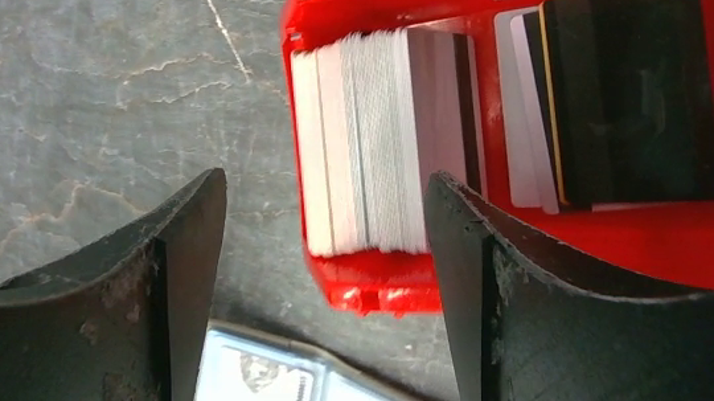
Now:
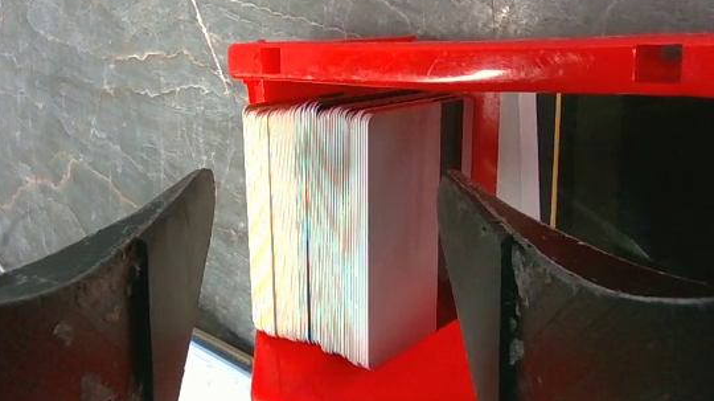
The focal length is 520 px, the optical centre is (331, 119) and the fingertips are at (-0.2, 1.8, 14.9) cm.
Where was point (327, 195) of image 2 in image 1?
[375, 103]
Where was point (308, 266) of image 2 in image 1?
[362, 168]
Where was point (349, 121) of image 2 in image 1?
[390, 36]
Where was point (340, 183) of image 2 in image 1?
[386, 90]
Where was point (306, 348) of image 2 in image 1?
[364, 255]
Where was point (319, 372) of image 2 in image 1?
[380, 267]
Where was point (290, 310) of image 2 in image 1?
[346, 220]
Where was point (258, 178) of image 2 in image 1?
[309, 106]
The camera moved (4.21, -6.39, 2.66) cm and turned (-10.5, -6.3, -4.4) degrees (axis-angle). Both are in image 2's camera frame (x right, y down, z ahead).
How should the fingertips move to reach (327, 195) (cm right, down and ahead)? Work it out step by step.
In image 1: (375, 103)
Lens distortion: small
Without the rotation = (375, 103) rotated by (10.5, 6.3, 4.4) degrees = (440, 11)
Parallax in y = 11 - 195 = -184 px
Pixels from centre = 11 - 119 = -108 px
Depth = (focal length × move down - pixels from centre × move ahead) / parallax = (520 × (-6.39) - (-108) × 2.66) / (-184) = (-3322.8 - (-287.28)) / (-184) = -3035.52 / (-184) = 16.5 cm
Right of the camera = (x - centre x) × depth / focal length = (327 - 331) × 16.5 / 520 = -0.1 cm
Down from the camera = (y - centre y) × depth / focal length = (195 - 119) × 16.5 / 520 = 2.4 cm
From the fingertips = (right, down, depth) - fingertips = (-0.1, 2.4, 16.5) - (-0.2, 1.8, 14.9) = (0.1, 0.6, 1.6) cm
Is that point where the fingertips would close? maybe
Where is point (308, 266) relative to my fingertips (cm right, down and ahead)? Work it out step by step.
In image 1: (362, 168)
Lens distortion: small
Without the rotation = (362, 168) rotated by (10.5, 6.3, 4.4) degrees = (420, 77)
Parallax in y = 77 - 266 = -189 px
Pixels from centre = 77 - 119 = -42 px
Depth = (focal length × move down - pixels from centre × move ahead) / parallax = (520 × (-6.39) - (-42) × 2.66) / (-189) = (-3322.8 - (-111.72)) / (-189) = -3211.08 / (-189) = 17.0 cm
Right of the camera = (x - centre x) × depth / focal length = (308 - 331) × 17.0 / 520 = -0.8 cm
Down from the camera = (y - centre y) × depth / focal length = (266 - 119) × 17.0 / 520 = 4.8 cm
From the fingertips = (right, down, depth) - fingertips = (-0.8, 4.8, 17.0) - (-0.2, 1.8, 14.9) = (-0.6, 3.0, 2.1) cm
Is that point where the fingertips would close? no
